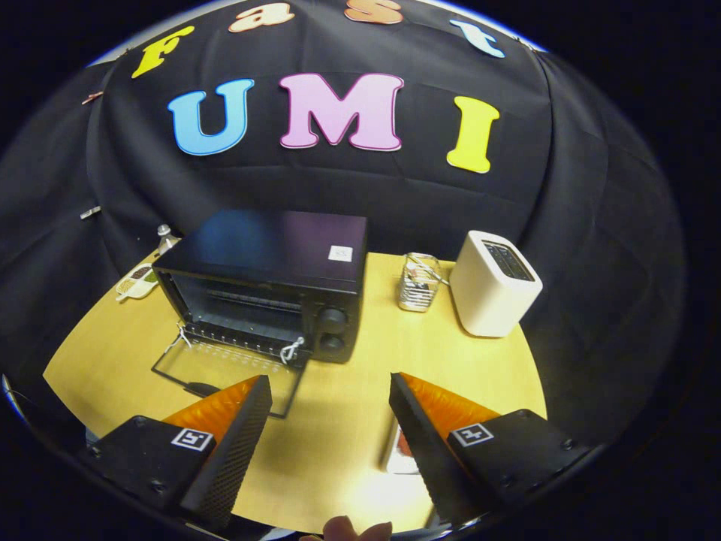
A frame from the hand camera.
A string stretched from the surface at column 137, row 214 to the surface at column 167, row 281 would measure 76 centimetres.
Measured from the camera, the surface at column 167, row 281 is 32 centimetres away.
The straight-line distance between the surface at column 363, row 163 and the surface at column 161, row 390 is 82 centimetres.
The range from the camera to the surface at column 137, row 214 is 69 centimetres.
The estimated distance from the surface at column 349, row 182 to the surface at column 164, row 374 is 74 centimetres.
In this image, the depth of the surface at column 164, row 374 is roughly 31 centimetres.
